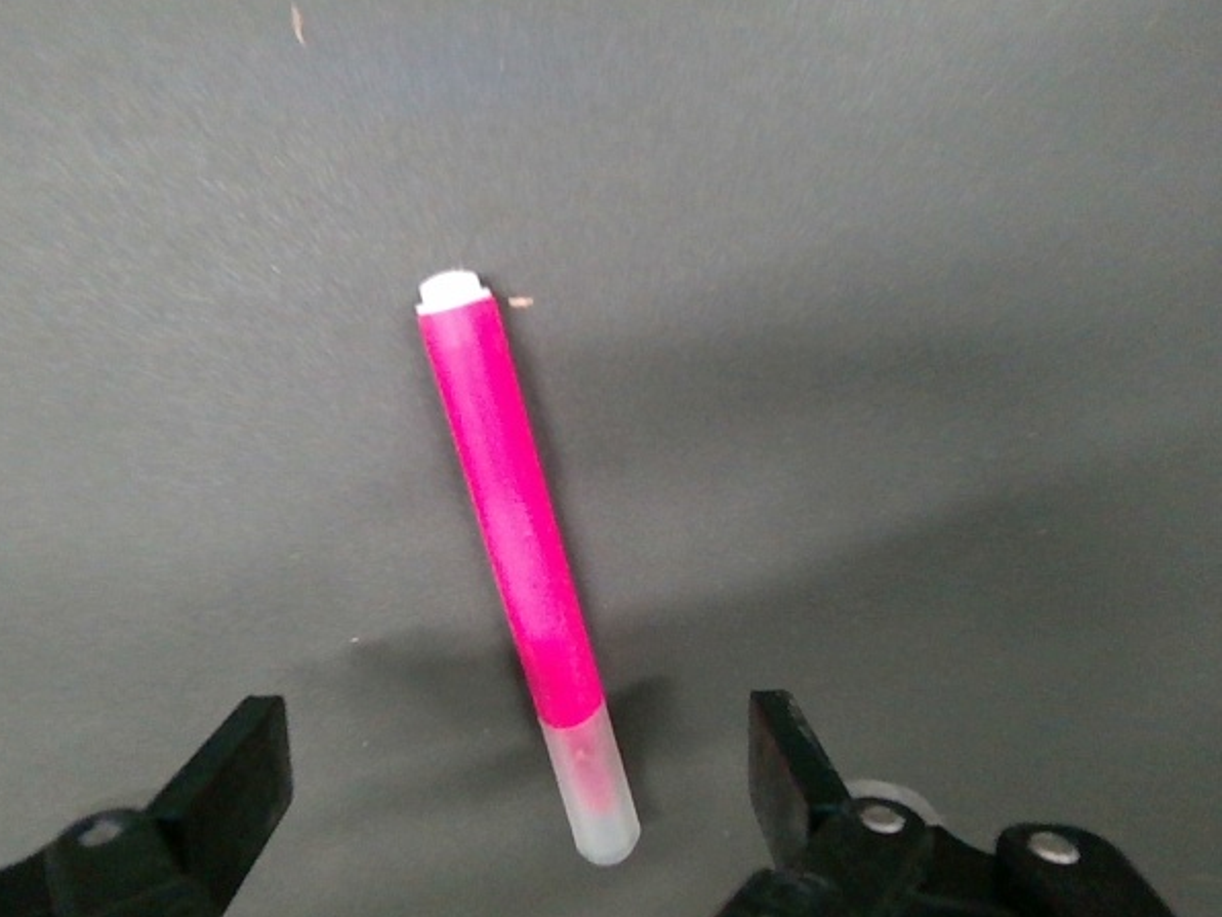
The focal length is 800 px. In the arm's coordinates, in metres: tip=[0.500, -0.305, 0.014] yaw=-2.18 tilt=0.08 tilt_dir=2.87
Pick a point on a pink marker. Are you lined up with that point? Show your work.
Pink marker: at (515, 540)
Spot straight below the gripper: (525, 703)
Error right in the picture: about -0.001 m
Error up in the picture: about 0.041 m
Picture right, in the arm's axes = (cos(yaw), sin(yaw)) = (cos(-2.18), sin(-2.18)) = (-0.572, -0.820)
Picture up, in the arm's axes = (-sin(yaw), cos(yaw)) = (0.820, -0.572)
Move = error right * picture right + error up * picture up = -0.001 * (-0.572, -0.820) + 0.041 * (0.820, -0.572) = (0.034, -0.023) m
Goal = tip + move = (0.500, -0.305) + (0.034, -0.023) = (0.534, -0.328) m
Length of the move = sqrt(0.034^2 + (-0.023)^2) = 0.041 m
Lined up (within 0.02 m)? 0.041 >= 0.02, so no
